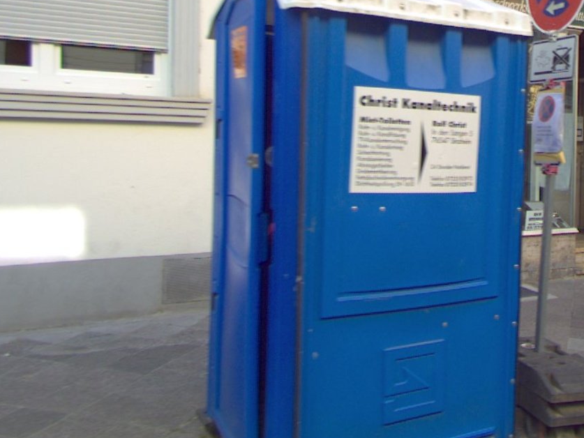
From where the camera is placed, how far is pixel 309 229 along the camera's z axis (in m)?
2.67

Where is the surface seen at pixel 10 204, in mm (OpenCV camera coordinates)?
(-1936, -112, 5273)

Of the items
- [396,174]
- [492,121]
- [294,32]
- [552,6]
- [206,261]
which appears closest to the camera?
[294,32]

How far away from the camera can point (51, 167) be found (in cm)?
538

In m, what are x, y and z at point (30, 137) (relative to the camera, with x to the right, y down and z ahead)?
(-1.84, -0.57, 5.30)

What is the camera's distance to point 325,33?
8.41ft

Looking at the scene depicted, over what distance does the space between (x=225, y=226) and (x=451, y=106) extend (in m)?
1.23

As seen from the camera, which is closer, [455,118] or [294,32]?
[294,32]

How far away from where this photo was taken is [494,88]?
2899 mm

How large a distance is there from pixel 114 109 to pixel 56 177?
62 cm

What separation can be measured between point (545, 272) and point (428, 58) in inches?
187

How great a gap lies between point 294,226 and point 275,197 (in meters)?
0.14

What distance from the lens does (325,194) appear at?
8.74 feet

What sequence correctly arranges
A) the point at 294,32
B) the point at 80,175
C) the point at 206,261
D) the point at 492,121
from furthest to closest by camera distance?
the point at 206,261 > the point at 80,175 > the point at 492,121 > the point at 294,32

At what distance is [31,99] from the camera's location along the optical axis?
5192 millimetres

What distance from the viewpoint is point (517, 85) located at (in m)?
2.93

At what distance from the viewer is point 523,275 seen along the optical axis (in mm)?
6856

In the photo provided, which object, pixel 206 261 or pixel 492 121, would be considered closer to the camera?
pixel 492 121

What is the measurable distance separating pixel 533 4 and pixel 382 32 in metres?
1.37

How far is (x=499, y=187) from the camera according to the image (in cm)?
300

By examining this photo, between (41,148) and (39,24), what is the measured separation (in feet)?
2.91

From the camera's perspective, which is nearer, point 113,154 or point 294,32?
point 294,32

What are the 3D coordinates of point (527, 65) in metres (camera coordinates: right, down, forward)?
(1.31, -0.82, 3.65)
